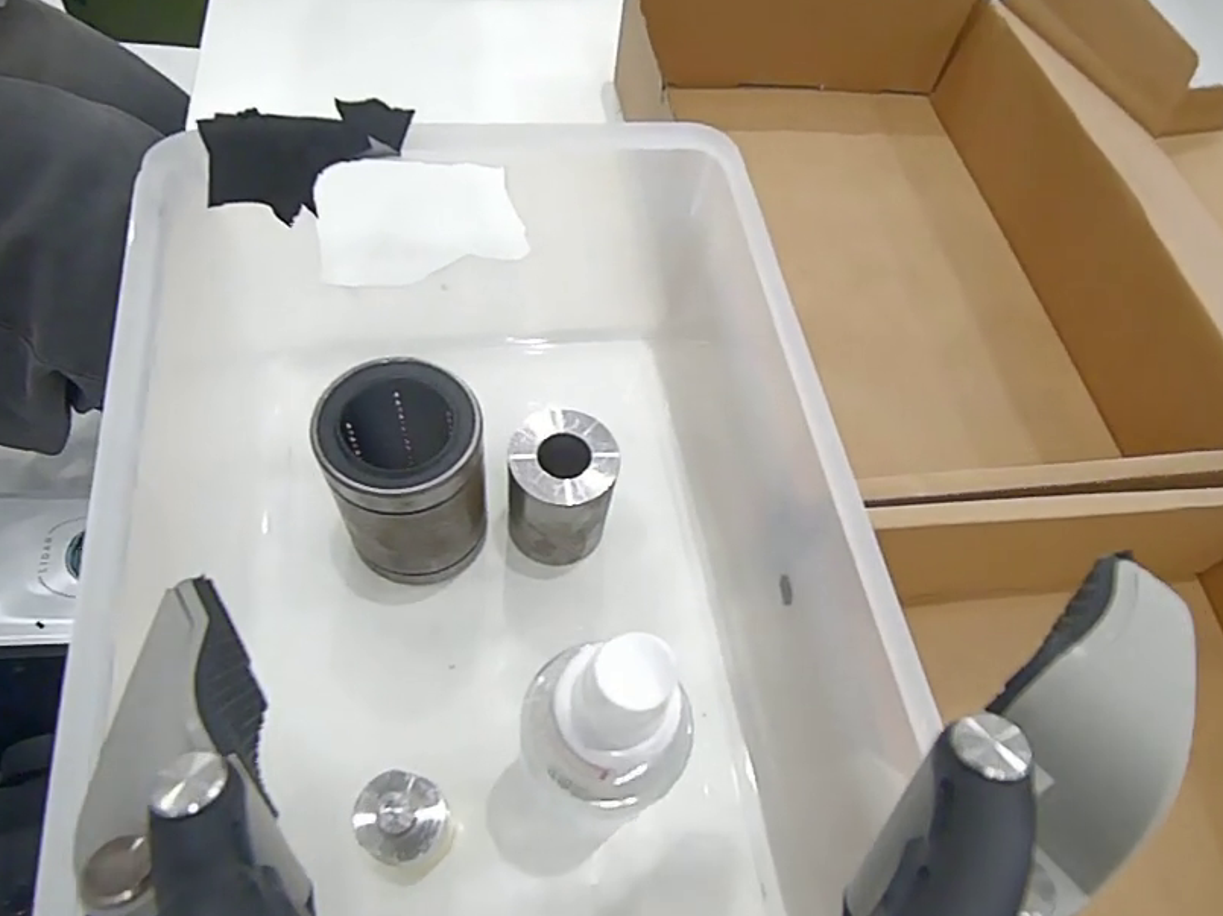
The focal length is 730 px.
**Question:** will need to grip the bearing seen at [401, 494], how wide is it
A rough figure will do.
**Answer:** 5 centimetres.

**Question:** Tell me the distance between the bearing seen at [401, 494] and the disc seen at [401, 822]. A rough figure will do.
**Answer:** 9 centimetres.

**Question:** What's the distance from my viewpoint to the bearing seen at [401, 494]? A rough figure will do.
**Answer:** 21 centimetres.

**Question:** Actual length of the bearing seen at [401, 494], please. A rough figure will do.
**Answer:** 8 centimetres.

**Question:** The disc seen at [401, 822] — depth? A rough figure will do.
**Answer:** 20 centimetres.

